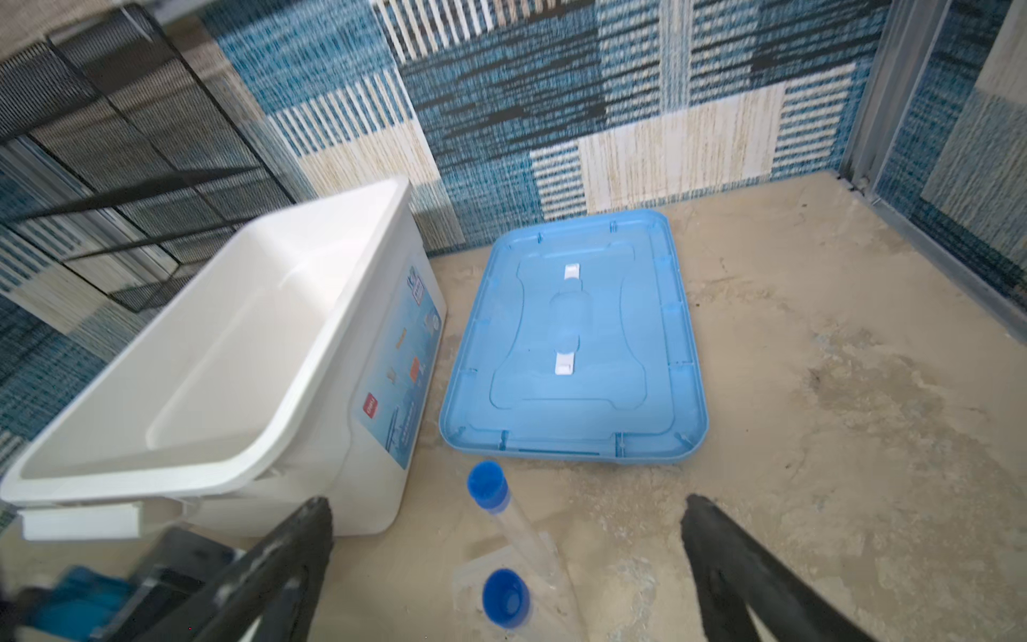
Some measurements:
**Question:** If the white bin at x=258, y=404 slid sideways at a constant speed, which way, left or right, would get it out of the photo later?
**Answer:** right

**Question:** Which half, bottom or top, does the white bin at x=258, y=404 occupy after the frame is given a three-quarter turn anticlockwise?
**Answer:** top

